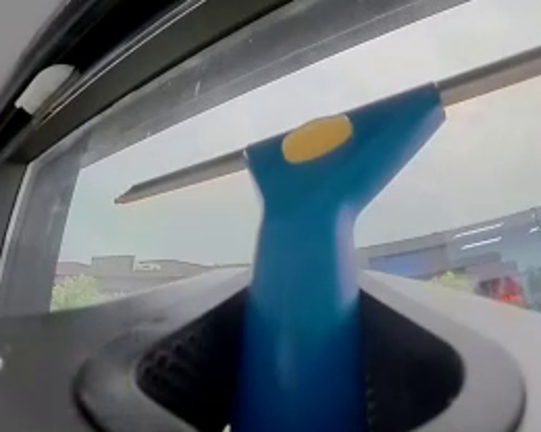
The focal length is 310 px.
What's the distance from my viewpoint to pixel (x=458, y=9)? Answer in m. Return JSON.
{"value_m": 0.123}

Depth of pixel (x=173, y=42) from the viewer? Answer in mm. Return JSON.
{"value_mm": 228}

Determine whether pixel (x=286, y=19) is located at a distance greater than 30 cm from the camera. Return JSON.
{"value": false}

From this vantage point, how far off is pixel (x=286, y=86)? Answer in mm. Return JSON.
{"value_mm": 188}

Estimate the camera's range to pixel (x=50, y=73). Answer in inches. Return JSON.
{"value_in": 7.4}

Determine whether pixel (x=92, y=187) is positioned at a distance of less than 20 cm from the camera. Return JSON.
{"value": false}

